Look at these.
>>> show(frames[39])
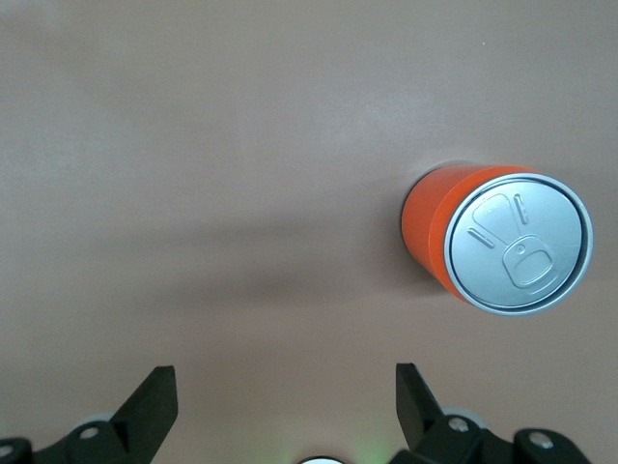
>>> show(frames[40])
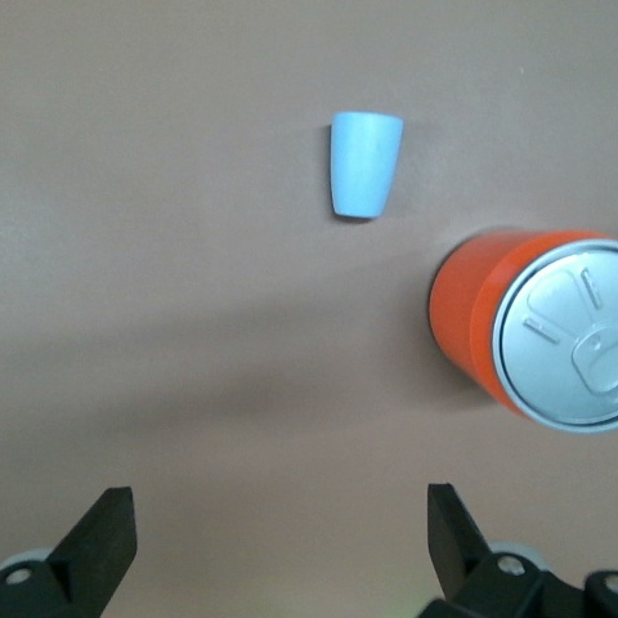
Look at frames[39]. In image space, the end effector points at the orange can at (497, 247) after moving up.
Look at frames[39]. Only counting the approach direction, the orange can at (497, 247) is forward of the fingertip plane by 0.256 m.
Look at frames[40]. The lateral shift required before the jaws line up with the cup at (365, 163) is 0.070 m to the right.
